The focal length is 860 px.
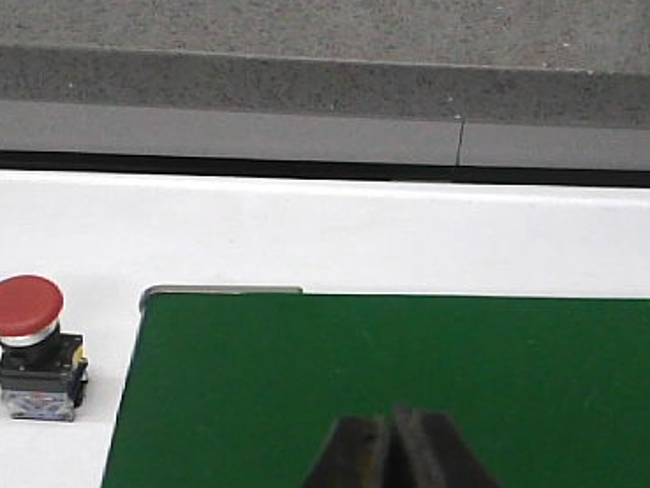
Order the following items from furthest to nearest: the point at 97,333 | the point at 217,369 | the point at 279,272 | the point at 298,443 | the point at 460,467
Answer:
the point at 279,272 > the point at 97,333 > the point at 217,369 > the point at 298,443 > the point at 460,467

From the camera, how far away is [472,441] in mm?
370

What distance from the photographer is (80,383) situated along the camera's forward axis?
1.522ft

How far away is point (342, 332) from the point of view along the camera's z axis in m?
0.417

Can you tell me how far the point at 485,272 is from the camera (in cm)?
54.7

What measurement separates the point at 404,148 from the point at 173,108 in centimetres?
15.8

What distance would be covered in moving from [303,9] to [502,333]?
0.291 meters

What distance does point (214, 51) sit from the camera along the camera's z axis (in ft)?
1.824

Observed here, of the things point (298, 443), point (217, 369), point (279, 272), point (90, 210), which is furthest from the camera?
point (90, 210)

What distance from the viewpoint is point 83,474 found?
439mm

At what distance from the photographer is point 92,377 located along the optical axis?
1.593ft

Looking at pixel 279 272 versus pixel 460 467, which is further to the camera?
pixel 279 272

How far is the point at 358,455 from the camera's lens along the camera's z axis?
0.102 meters

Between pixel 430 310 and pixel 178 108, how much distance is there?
0.250 m

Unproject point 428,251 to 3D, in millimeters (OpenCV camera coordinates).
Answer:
(68, 5, 561)

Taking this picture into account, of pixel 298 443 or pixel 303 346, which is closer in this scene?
pixel 298 443

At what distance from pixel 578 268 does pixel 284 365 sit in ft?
0.783

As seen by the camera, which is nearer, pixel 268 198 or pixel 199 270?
pixel 199 270

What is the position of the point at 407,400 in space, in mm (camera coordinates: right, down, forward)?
(37, 71, 388)

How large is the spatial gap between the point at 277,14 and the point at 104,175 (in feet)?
0.534

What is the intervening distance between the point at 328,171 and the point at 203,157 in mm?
88

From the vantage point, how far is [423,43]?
568 millimetres

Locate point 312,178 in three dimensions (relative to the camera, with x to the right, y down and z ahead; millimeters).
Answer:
(-9, -46, 620)
